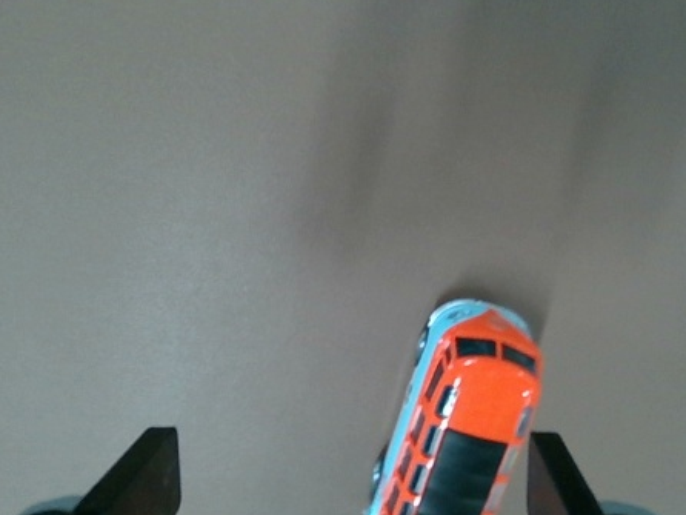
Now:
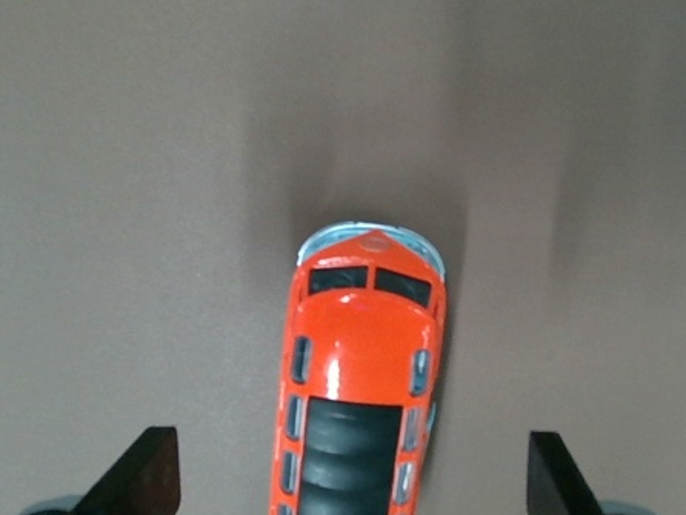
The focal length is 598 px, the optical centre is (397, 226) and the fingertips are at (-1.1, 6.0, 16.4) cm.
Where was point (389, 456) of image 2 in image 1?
[490, 477]
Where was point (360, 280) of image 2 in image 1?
[491, 351]
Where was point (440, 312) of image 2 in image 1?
[538, 379]
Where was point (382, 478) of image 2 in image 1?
[481, 492]
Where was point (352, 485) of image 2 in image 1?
[460, 494]
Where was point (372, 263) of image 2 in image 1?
[498, 339]
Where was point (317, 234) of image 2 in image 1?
[446, 305]
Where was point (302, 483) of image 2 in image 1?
[426, 488]
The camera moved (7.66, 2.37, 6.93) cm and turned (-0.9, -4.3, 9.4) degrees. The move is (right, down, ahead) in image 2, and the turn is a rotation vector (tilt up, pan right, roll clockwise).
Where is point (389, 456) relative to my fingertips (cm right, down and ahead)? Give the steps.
Same point in image 1: (490, 477)
Lens distortion: small
Without the rotation = (490, 477) rotated by (0.9, 4.3, -9.4) degrees = (575, 448)
Parallax in x = 575 - 389 = 186 px
Pixels from centre = 575 - 397 = 178 px
Depth = (focal length * move right - pixels from centre * move ahead) / parallax = (598 * 7.66 - 178 * 6.93) / 186 = (4580.68 - 1233.54) / 186 = 3347.14 / 186 = 18.0 cm
Right of the camera = (x - centre x) * depth / focal length = (389 - 397) * 18.0 / 598 = -0.2 cm
Down from the camera = (y - centre y) * depth / focal length = (456 - 226) * 18.0 / 598 = 6.9 cm
From the fingertips = (right, down, depth) - fingertips = (-0.2, 6.9, 18.0) - (-1.1, 6.0, 16.4) = (0.9, 0.9, 1.6) cm
If I closed now, would that point be between the fingertips? maybe
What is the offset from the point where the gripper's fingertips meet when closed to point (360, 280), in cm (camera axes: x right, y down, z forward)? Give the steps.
Same point in image 1: (491, 351)
Lens distortion: small
Without the rotation = (491, 351) rotated by (0.9, 4.3, -9.4) degrees = (556, 322)
Parallax in x = 556 - 360 = 196 px
Pixels from centre = 556 - 397 = 159 px
Depth = (focal length * move right - pixels from centre * move ahead) / parallax = (598 * 7.66 - 159 * 6.93) / 196 = (4580.68 - 1101.87) / 196 = 3478.81 / 196 = 17.7 cm
Right of the camera = (x - centre x) * depth / focal length = (360 - 397) * 17.7 / 598 = -1.1 cm
Down from the camera = (y - centre y) * depth / focal length = (280 - 226) * 17.7 / 598 = 1.6 cm
From the fingertips = (right, down, depth) - fingertips = (-1.1, 1.6, 17.7) - (-1.1, 6.0, 16.4) = (0.0, -4.4, 1.3) cm
If I closed now, would that point be between the fingertips? no
